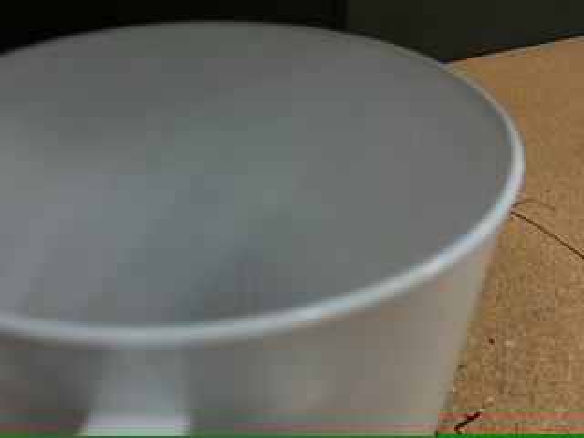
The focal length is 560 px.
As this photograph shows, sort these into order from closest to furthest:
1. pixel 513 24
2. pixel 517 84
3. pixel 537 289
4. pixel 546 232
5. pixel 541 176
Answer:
pixel 537 289 → pixel 546 232 → pixel 541 176 → pixel 517 84 → pixel 513 24

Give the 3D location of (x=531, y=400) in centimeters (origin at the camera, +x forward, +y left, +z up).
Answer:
(22.8, -9.4, -7.4)

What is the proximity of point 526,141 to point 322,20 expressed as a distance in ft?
1.065

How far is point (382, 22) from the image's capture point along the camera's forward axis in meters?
0.515

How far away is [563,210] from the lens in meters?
0.352

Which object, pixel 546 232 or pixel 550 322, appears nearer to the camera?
pixel 550 322

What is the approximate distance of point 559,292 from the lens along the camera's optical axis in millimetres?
285

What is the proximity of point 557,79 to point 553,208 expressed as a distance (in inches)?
10.33

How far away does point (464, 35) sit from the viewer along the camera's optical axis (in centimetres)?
58.7

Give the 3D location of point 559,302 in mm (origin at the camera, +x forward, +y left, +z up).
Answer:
(278, -128, -41)

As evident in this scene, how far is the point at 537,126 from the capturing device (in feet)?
1.507

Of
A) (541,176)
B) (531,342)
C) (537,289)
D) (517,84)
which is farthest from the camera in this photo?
(517,84)

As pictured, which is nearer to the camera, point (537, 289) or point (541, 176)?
point (537, 289)

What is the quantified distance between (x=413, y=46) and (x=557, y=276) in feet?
1.077

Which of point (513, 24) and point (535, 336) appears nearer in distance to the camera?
point (535, 336)

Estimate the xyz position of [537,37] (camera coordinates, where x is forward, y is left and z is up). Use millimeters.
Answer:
(658, -276, 211)

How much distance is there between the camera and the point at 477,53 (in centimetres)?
61.0

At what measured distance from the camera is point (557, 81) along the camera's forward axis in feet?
1.822

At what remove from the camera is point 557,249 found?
31.7 cm

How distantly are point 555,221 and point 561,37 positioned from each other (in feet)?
1.427

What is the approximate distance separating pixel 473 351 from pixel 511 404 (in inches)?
1.15

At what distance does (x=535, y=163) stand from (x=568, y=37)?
1.215 ft

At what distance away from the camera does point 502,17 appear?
60.7 centimetres
